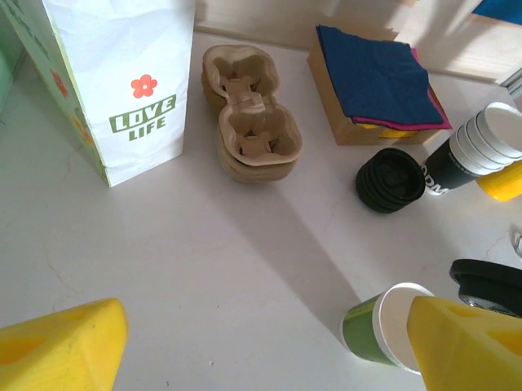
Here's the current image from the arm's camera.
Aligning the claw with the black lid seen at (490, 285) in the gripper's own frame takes 13.6 centimetres to the right and 6.0 centimetres down.
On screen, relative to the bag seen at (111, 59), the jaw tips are lower.
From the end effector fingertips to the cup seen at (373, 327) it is 27.8 centimetres.
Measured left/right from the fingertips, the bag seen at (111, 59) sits 12.5 centimetres to the left.
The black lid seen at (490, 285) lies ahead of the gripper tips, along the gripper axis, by 8.0 centimetres.
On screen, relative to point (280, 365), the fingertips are higher.
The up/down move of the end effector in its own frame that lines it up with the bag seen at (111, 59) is 6.0 centimetres up.
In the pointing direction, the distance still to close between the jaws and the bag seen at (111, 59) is 21.0 centimetres.
